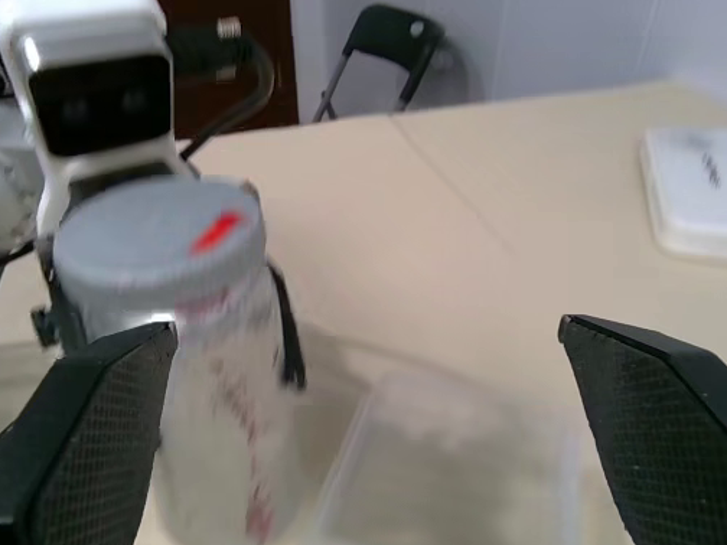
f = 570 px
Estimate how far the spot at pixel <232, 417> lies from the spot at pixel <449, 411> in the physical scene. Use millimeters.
Roughly 188 mm in a straight line.
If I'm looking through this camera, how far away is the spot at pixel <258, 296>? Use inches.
Its depth is about 6.1 in.
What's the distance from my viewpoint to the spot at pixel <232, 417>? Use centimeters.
It's roughly 16.3 cm from the lens.
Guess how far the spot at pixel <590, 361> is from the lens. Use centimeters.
It's roughly 9.6 cm from the lens.
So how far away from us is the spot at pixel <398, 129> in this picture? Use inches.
Roughly 26.1 in from the viewpoint.
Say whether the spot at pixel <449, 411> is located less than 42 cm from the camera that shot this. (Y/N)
Y
